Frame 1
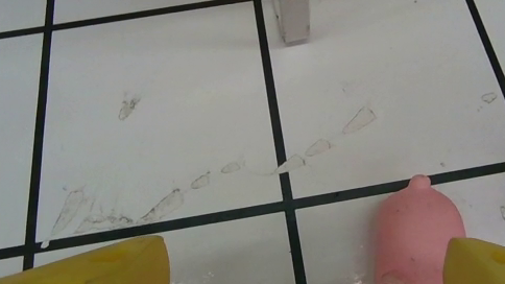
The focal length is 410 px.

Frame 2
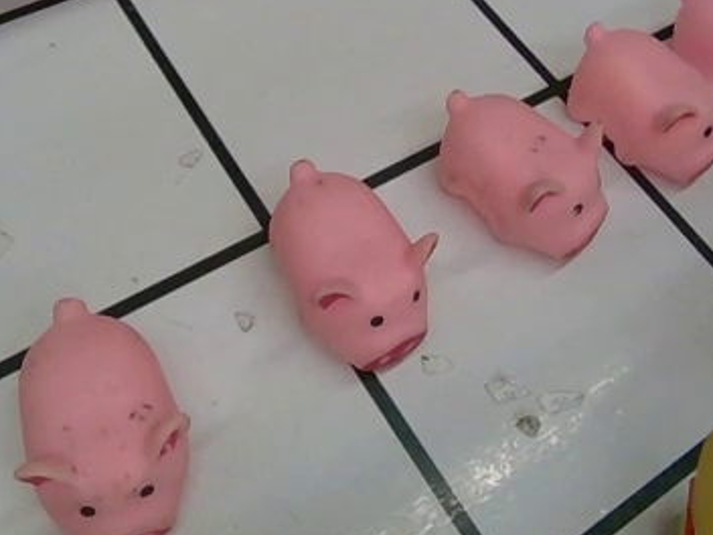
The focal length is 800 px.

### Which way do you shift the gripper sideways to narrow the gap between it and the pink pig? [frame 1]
right

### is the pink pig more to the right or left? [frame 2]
left

